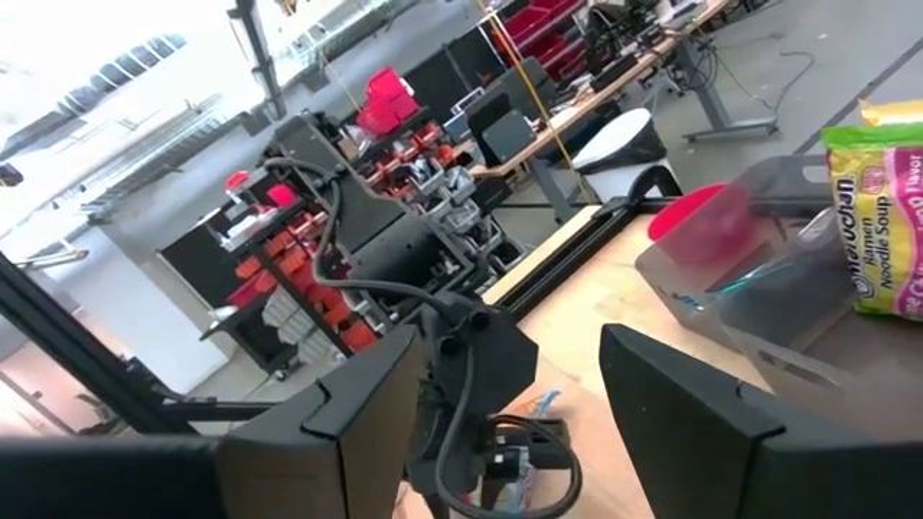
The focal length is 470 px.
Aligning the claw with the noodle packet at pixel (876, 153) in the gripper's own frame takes 26.0 centimetres to the right and 1.6 centimetres up.
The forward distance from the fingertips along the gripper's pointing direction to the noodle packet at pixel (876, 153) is 21.4 centimetres.
